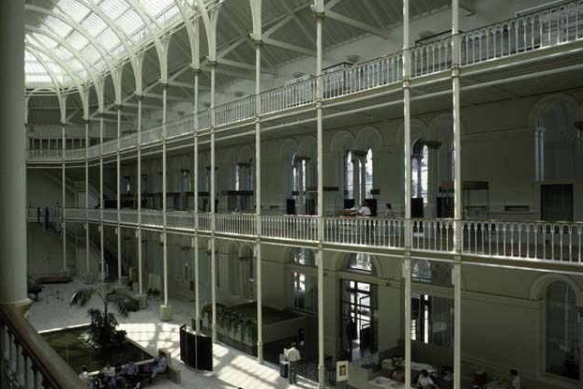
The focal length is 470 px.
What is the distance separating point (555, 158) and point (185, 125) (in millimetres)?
20178

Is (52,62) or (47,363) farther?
(52,62)

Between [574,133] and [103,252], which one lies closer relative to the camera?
[574,133]

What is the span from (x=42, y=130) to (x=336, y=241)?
30451mm

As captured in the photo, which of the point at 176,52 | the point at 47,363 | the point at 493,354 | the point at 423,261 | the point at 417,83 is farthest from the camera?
the point at 176,52

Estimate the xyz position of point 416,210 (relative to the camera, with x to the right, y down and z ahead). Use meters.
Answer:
(3.71, 0.48, 14.09)

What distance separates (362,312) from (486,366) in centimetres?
523

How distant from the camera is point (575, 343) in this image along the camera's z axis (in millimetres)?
12910

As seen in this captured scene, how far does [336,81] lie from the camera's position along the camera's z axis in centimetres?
1606

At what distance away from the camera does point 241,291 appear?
2407 centimetres

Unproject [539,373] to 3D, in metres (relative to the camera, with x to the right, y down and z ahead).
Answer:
(6.86, 4.95, 13.06)

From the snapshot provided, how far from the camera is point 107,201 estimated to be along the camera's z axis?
3512 cm

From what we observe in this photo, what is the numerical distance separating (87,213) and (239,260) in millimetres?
12278

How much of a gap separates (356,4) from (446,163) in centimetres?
673

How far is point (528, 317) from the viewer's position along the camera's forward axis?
525 inches

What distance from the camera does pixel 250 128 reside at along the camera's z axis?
19.3 meters

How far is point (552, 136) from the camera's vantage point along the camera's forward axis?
541 inches

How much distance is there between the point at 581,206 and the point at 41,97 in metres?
35.2

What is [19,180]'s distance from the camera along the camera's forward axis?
3.19 m

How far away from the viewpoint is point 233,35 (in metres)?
21.9

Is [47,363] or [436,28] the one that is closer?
[47,363]

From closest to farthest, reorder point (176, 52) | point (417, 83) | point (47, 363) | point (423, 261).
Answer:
point (47, 363) < point (417, 83) < point (423, 261) < point (176, 52)

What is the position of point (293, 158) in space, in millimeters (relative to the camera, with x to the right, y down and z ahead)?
(109, -1671, 22360)
